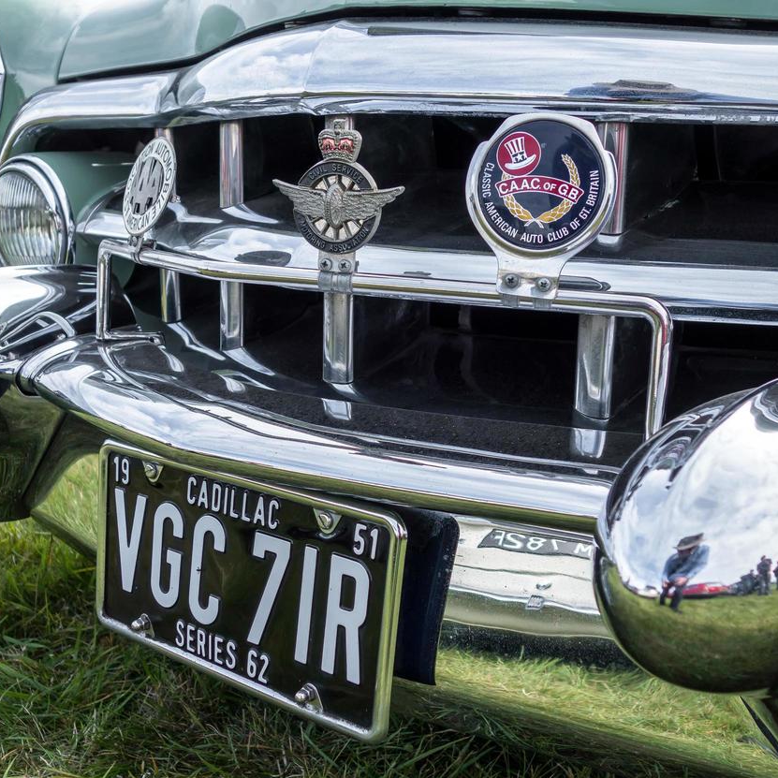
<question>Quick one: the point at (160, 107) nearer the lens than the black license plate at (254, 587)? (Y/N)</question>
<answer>N</answer>
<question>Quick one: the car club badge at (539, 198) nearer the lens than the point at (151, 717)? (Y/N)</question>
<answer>Y</answer>
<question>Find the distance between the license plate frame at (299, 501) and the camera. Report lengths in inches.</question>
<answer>49.5 inches</answer>
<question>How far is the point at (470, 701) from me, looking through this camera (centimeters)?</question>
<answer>125.4 centimeters</answer>
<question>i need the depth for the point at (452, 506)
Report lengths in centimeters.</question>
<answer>120.2 centimeters</answer>
